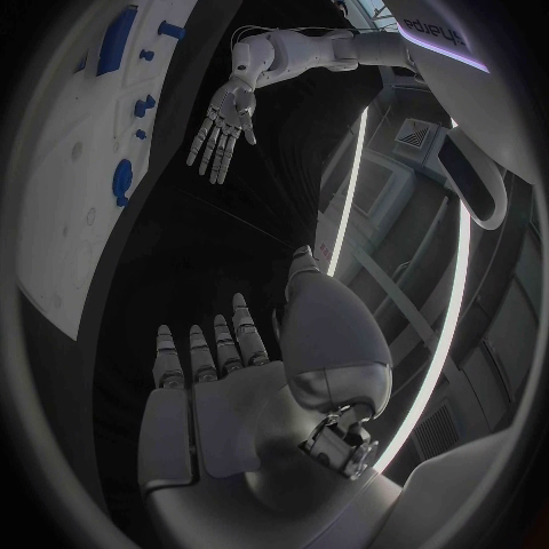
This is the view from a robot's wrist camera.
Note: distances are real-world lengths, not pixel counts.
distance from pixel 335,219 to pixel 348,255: 66 cm
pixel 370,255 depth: 196 cm
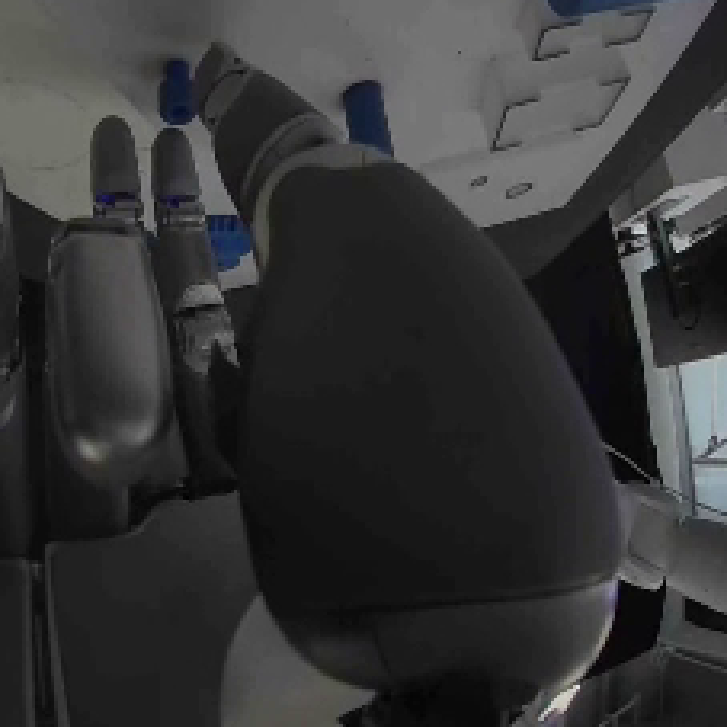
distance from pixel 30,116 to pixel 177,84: 8 cm
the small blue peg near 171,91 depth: 11 cm
